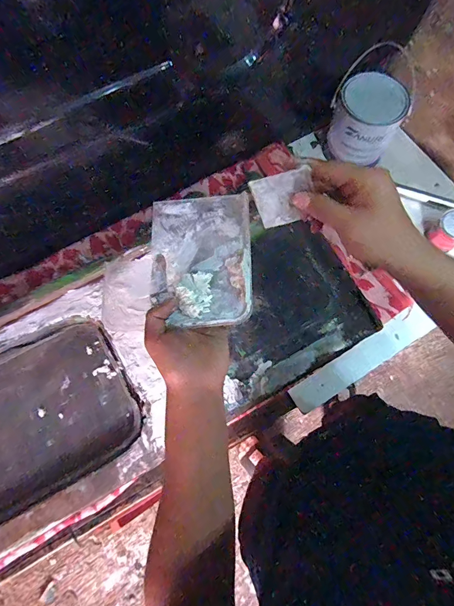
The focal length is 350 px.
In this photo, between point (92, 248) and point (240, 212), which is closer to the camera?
point (240, 212)

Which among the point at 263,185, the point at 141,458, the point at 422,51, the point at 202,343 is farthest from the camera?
the point at 422,51

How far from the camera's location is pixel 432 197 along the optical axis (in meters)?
0.807

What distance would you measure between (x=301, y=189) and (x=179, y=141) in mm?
547

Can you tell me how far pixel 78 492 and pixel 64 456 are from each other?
0.211 feet

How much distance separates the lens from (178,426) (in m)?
0.348

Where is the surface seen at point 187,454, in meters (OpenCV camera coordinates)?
(-0.040, 0.153, 0.354)

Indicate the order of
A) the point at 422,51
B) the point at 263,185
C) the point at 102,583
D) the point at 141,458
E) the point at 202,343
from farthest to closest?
the point at 102,583 → the point at 422,51 → the point at 141,458 → the point at 202,343 → the point at 263,185

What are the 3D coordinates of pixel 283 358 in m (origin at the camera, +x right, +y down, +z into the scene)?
(0.106, 0.104, 0.652)

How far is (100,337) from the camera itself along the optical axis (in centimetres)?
65.0

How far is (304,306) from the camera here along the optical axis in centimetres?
68.0

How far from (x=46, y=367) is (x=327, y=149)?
804mm

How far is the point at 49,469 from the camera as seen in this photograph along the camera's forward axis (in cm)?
59.7

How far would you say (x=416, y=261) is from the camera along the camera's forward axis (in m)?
0.311

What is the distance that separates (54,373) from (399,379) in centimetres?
122.0

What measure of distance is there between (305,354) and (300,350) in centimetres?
1.2

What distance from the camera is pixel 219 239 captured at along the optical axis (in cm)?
39.7

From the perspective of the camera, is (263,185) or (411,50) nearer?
(263,185)

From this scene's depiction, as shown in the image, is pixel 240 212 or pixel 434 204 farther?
pixel 434 204

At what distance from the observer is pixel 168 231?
0.409 m

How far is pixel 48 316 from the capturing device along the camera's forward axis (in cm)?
65.4

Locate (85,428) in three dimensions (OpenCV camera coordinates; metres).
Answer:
(-0.253, 0.224, 0.625)

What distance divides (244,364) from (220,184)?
17.07 inches
